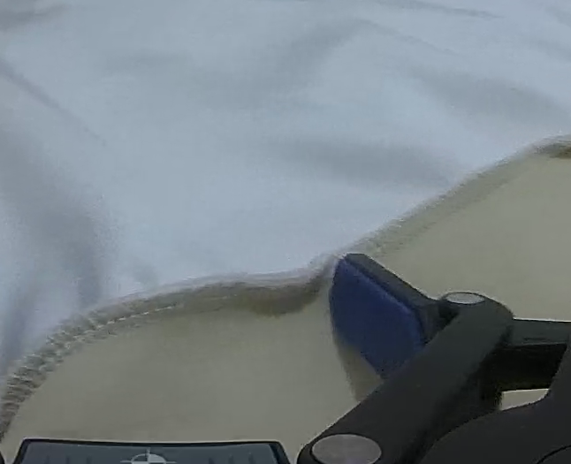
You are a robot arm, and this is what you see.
Operator: Give the 3D distance separating the beige jacket at (547, 232) and the spot at (447, 204).
Robot: 33 millimeters
Operator: i need the depth for the beige jacket at (547, 232)
Robot: 189 millimeters
Operator: How do the spot at (508, 378) and the spot at (291, 125) compare, which is closer to the camera?
Robot: the spot at (508, 378)
Operator: Can you tell how far the spot at (360, 11) is from the camera?
Robot: 259 millimeters
Operator: which one is more distant the spot at (447, 204) or the spot at (151, 280)
Robot: the spot at (447, 204)
